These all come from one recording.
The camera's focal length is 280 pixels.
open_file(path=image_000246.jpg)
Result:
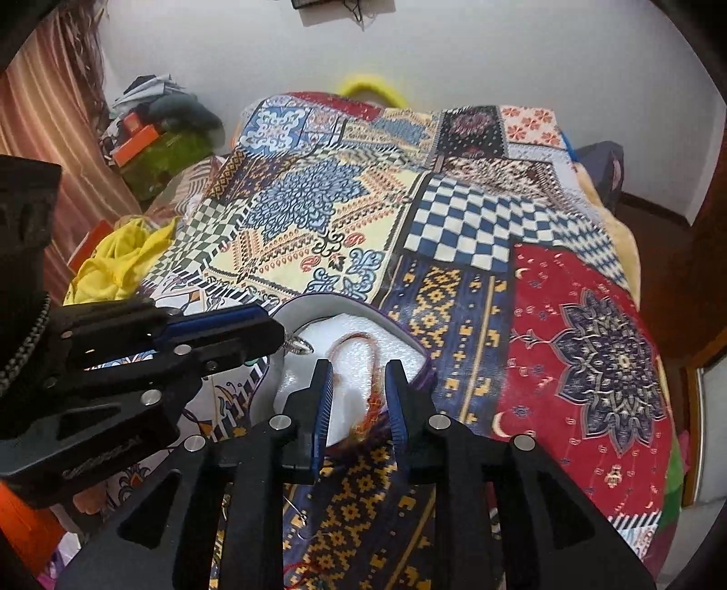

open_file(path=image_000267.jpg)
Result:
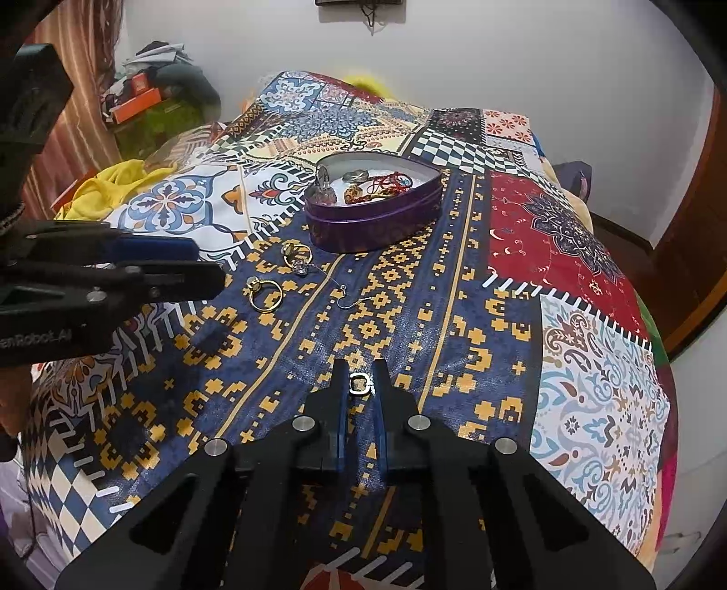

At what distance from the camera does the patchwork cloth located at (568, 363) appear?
0.107 m
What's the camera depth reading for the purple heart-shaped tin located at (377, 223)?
0.167 m
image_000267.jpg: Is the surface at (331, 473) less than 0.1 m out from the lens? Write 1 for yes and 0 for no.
1
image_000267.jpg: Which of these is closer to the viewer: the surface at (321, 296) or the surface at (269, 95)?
The surface at (321, 296)
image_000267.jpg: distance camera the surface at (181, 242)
0.134 m
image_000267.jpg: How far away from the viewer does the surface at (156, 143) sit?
1.006 m
